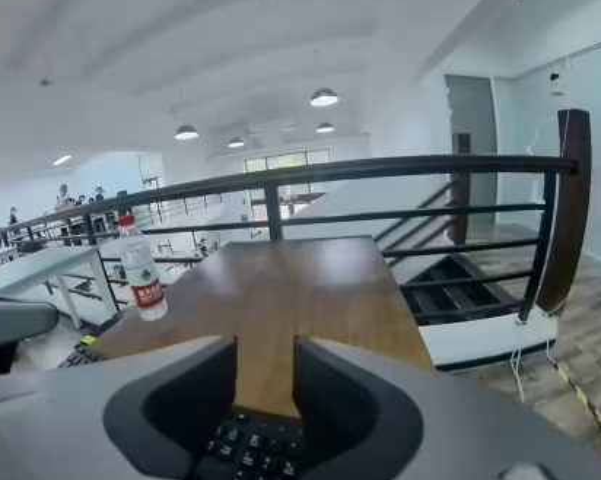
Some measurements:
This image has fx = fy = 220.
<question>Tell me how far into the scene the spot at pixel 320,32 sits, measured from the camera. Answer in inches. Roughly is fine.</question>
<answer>115 inches</answer>
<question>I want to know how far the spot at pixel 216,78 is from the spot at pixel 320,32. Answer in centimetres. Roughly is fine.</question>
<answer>228 centimetres</answer>
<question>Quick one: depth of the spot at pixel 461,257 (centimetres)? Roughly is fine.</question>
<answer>210 centimetres</answer>
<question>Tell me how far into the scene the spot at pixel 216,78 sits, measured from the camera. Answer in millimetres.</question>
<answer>3756 millimetres</answer>
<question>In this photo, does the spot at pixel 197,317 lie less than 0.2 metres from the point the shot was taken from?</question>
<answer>no</answer>
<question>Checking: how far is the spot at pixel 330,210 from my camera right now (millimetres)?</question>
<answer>2178 millimetres</answer>
